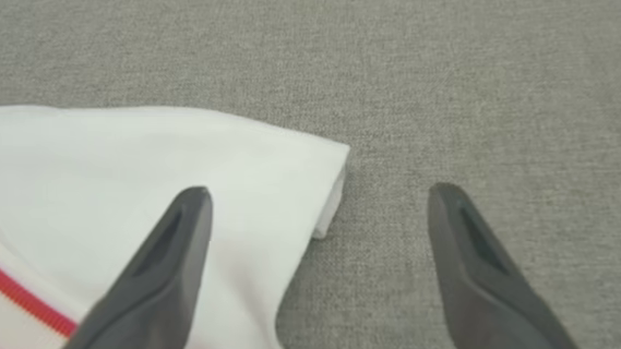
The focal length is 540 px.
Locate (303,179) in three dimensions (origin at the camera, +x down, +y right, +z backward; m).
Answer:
(0.001, -0.002, -0.142)

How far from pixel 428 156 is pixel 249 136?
0.05 m

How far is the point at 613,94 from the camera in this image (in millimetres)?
166

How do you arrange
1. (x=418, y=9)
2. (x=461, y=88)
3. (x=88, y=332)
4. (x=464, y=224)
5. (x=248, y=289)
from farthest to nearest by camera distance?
1. (x=418, y=9)
2. (x=461, y=88)
3. (x=248, y=289)
4. (x=464, y=224)
5. (x=88, y=332)

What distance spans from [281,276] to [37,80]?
14.3 cm

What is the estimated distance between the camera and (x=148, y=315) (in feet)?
0.26

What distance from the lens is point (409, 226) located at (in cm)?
14.6

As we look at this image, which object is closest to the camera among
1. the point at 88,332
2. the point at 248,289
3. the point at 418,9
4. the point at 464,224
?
the point at 88,332

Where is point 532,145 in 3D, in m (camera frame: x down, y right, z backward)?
(-0.008, 0.064, -0.157)

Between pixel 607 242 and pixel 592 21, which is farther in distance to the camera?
pixel 592 21

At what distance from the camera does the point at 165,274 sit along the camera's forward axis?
83mm

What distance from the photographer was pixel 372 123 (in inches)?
6.71

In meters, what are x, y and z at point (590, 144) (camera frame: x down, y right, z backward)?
(-0.009, 0.080, -0.155)

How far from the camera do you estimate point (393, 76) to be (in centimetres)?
18.4

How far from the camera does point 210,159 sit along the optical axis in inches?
5.63

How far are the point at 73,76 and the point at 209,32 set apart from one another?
5.5 centimetres

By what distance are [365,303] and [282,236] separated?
0.086 ft

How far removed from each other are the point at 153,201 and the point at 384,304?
0.209 ft

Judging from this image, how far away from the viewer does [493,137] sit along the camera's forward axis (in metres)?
0.16

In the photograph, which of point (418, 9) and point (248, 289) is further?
point (418, 9)

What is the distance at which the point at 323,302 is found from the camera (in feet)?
0.45

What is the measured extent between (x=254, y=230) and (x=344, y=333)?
0.03 metres

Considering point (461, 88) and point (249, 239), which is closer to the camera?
point (249, 239)
